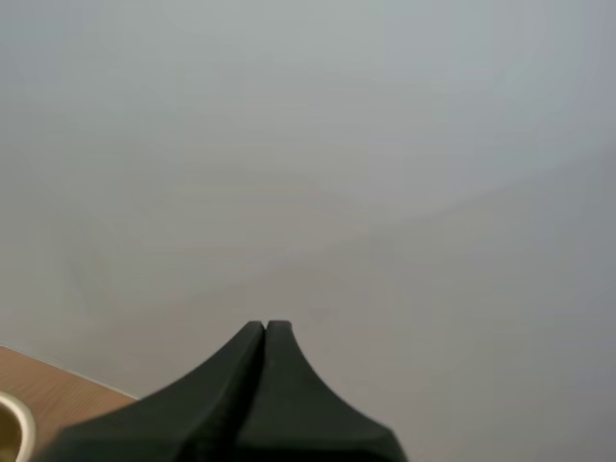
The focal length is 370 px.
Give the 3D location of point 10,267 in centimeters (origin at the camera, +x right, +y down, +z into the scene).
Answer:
(-36.2, 3.9, 44.6)

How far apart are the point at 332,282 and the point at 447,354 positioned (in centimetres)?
13.2

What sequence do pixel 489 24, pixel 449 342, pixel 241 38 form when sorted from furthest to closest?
pixel 449 342 → pixel 241 38 → pixel 489 24

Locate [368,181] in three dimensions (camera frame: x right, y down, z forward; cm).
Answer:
(5.2, -4.8, 33.8)

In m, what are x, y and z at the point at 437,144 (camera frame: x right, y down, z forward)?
(0.109, -0.077, 0.320)

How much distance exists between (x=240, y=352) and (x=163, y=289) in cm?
35.2

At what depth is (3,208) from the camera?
425 millimetres

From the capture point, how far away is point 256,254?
37.6cm

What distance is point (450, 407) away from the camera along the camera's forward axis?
0.375m

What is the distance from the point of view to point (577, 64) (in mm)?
288

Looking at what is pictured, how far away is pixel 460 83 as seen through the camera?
305mm

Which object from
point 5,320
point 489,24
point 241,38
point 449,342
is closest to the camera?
point 489,24

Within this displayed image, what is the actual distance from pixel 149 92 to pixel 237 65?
0.301 ft

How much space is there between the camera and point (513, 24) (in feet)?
0.945

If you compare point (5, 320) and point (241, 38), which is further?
point (5, 320)

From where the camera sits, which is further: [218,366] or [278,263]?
[278,263]

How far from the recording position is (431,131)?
0.318 meters

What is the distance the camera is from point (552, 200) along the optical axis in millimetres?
314

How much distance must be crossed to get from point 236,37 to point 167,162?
13.4 cm

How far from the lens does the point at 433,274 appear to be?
1.139 feet

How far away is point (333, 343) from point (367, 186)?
164 millimetres

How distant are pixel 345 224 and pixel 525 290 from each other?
17.3 centimetres
